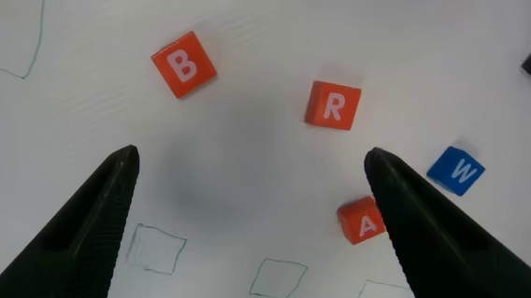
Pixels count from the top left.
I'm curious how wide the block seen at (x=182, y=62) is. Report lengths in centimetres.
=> 2.9
